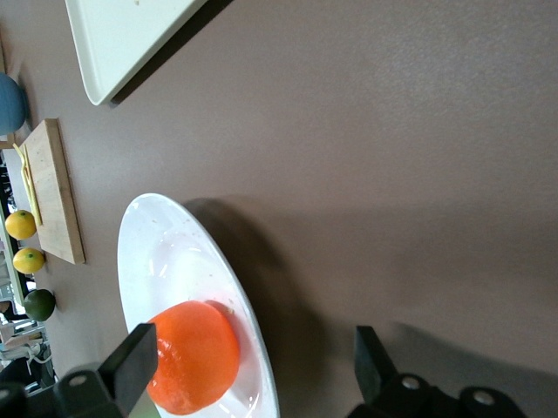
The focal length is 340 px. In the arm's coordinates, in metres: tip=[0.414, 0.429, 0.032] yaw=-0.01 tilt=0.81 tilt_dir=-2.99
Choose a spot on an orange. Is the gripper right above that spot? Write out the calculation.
Orange: at (198, 352)
Going straight down, the gripper lands at: (311, 304)
Offset right in the image ~ -0.055 m
Offset up in the image ~ -0.037 m
Image right, in the arm's axes = (cos(yaw), sin(yaw)) = (cos(-0.01), sin(-0.01)) = (1.000, -0.010)
Image up, in the arm's axes = (-sin(yaw), cos(yaw)) = (0.010, 1.000)
Move = offset right * image right + offset up * image up = -0.055 * (1.000, -0.010) + (-0.037) * (0.010, 1.000) = (-0.055, -0.036) m
New position = tip + move = (0.414, 0.429) + (-0.055, -0.036) = (0.359, 0.393) m
Distance to move = sqrt((-0.055)**2 + (-0.036)**2) = 0.066 m
Lined up (within 0.02 m)? 0.066 >= 0.02, so no
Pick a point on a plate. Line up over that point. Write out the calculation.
Plate: at (171, 263)
Going straight down, the gripper lands at: (311, 304)
Offset right in the image ~ -0.141 m
Offset up in the image ~ -0.011 m, ignoring height (the point only appears above the landing spot because of the viewpoint)
Image right, in the arm's axes = (cos(yaw), sin(yaw)) = (cos(-0.01), sin(-0.01)) = (1.000, -0.010)
Image up, in the arm's axes = (-sin(yaw), cos(yaw)) = (0.010, 1.000)
Move = offset right * image right + offset up * image up = -0.141 * (1.000, -0.010) + (-0.011) * (0.010, 1.000) = (-0.141, -0.010) m
New position = tip + move = (0.414, 0.429) + (-0.141, -0.010) = (0.273, 0.419) m
Distance to move = sqrt((-0.141)**2 + (-0.010)**2) = 0.141 m
Lined up already (within 0.02 m)? 0.141 >= 0.02, so no
